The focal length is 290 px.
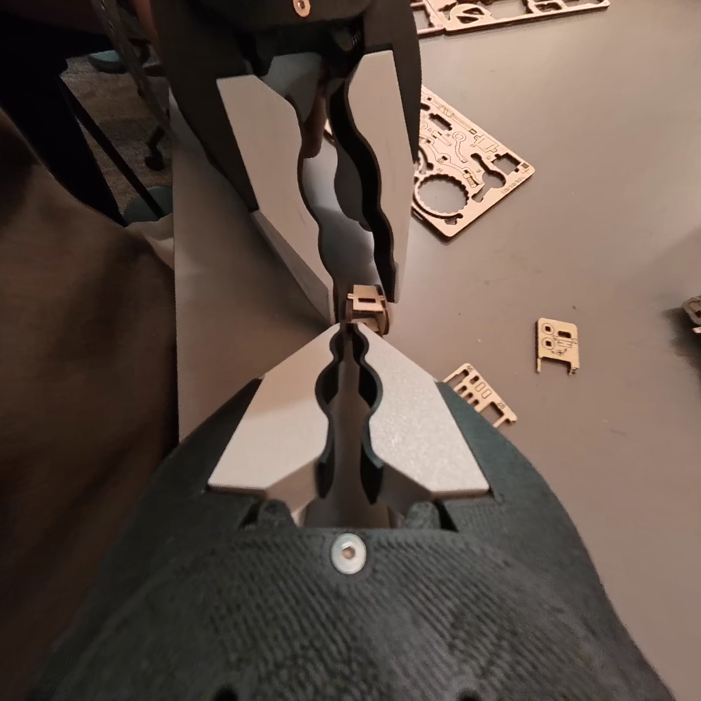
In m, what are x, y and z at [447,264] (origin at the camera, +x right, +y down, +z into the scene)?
(0.060, -0.053, 0.181)

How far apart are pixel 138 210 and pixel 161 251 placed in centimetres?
106.8

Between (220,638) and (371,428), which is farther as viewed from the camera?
(371,428)

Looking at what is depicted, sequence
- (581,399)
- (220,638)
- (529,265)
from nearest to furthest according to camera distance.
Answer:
(220,638) → (581,399) → (529,265)

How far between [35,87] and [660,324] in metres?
0.48

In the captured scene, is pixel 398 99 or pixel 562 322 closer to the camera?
pixel 398 99

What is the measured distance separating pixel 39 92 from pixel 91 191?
0.329 feet

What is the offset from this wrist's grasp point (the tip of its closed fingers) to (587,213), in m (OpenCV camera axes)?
(0.159, -0.077, 0.044)

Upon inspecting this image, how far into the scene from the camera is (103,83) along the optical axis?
4.015ft

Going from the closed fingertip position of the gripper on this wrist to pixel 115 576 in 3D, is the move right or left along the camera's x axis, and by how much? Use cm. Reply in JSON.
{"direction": "left", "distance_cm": 4.0}

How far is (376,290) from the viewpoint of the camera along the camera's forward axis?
158 mm

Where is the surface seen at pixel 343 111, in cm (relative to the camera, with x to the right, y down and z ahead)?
(-0.3, -9.5, 11.7)

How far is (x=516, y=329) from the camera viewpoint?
16.9cm

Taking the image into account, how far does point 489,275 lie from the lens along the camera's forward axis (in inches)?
7.07

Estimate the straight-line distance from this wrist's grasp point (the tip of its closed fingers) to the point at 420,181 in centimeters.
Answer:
11.8

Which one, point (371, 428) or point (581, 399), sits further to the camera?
point (581, 399)

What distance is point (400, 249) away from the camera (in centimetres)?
14.4

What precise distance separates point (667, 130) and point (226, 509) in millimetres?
372

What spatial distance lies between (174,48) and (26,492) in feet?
0.55

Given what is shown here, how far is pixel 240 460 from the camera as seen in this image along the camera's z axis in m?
0.07

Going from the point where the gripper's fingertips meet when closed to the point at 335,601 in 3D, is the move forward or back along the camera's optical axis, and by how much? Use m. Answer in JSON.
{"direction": "back", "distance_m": 0.108}

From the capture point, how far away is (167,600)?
4.5 centimetres

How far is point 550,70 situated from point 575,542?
1.138 ft

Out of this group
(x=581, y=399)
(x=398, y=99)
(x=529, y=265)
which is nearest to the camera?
(x=398, y=99)

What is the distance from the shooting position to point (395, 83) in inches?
4.71

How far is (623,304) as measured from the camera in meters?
0.18

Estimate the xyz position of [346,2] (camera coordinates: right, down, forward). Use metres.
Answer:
(-0.001, -0.120, 0.102)
